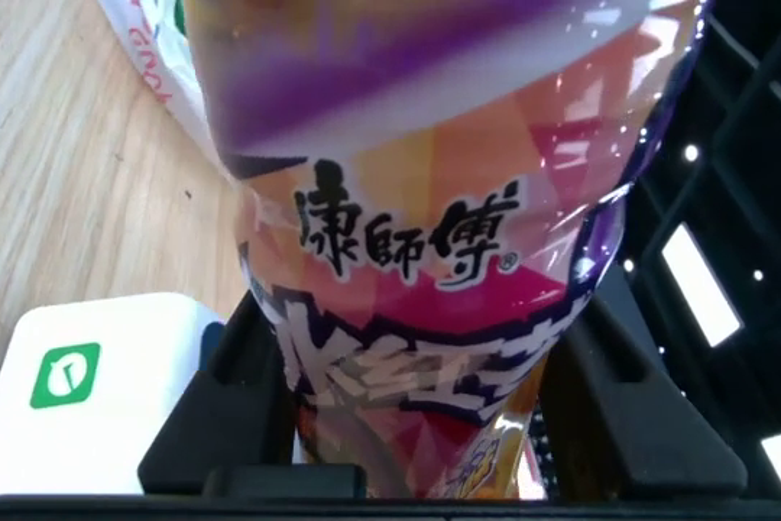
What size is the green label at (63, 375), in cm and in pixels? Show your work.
Real size ~ 1.5 cm
Endpoints: (36, 379), (96, 371)
Size in the image = sqrt((96 - 36)**2 + (379 - 371)**2) = 61 px
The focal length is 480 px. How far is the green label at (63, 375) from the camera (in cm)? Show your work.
Distance from the camera = focal length * real size / size in the image = 480 * 1.5 / 61 = 11.8 cm
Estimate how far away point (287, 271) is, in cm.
6.7
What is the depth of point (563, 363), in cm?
9.0
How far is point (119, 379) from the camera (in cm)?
12.4
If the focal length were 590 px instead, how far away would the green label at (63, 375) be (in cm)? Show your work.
Distance from the camera = focal length * real size / size in the image = 590 * 1.5 / 61 = 14.5 cm
